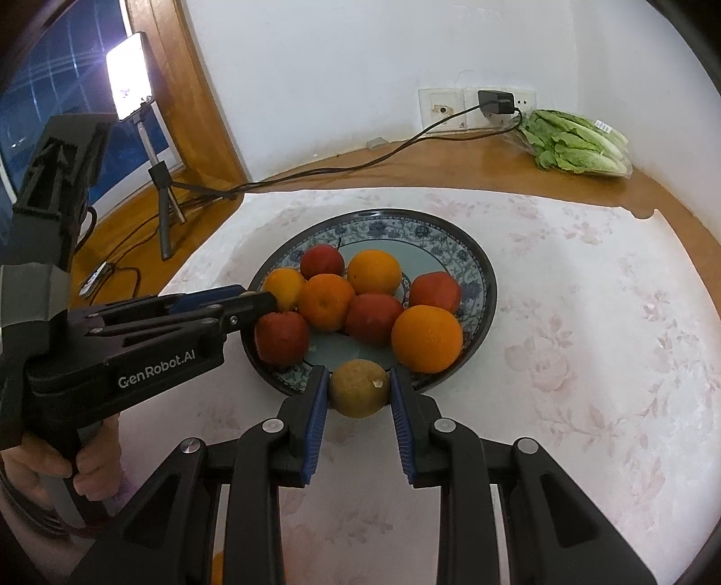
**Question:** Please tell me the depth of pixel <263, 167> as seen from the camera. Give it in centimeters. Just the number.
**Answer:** 43.4

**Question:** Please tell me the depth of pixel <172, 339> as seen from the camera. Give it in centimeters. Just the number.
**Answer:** 7.6

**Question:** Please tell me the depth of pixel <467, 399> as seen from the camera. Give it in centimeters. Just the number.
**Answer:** 13.6

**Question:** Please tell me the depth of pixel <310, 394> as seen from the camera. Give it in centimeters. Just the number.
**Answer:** 9.7

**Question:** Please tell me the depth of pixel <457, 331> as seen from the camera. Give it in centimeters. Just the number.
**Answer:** 12.8

